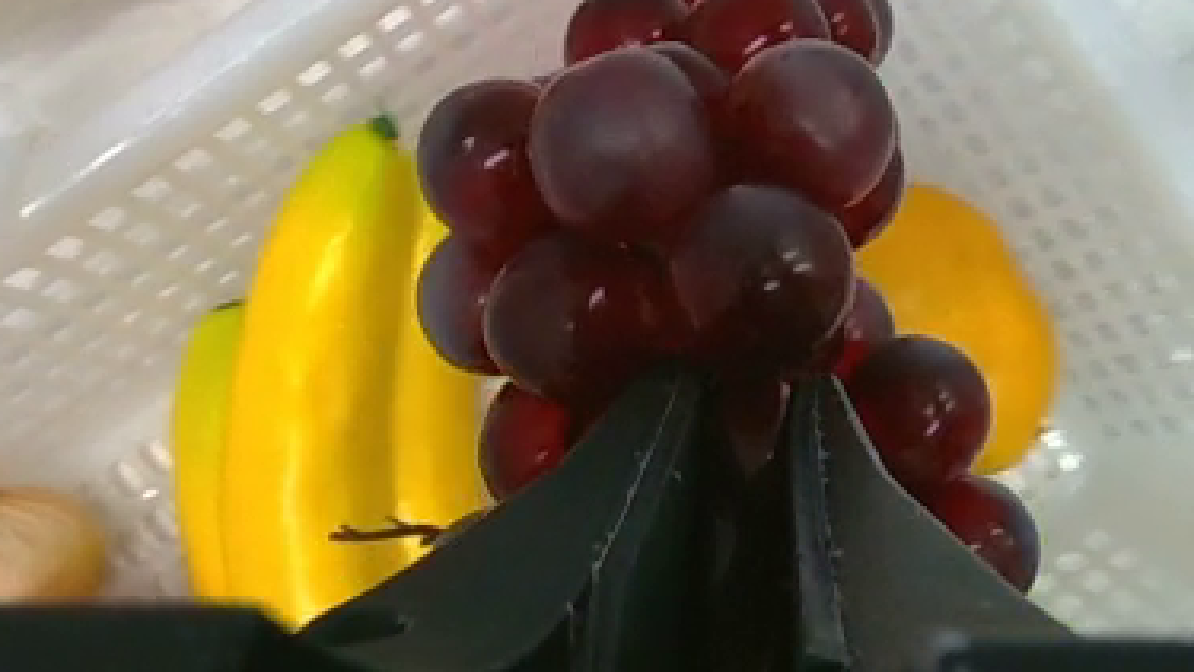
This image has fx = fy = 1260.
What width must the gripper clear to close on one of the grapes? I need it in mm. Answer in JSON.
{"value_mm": 21}
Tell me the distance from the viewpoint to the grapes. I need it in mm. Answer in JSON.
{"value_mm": 137}
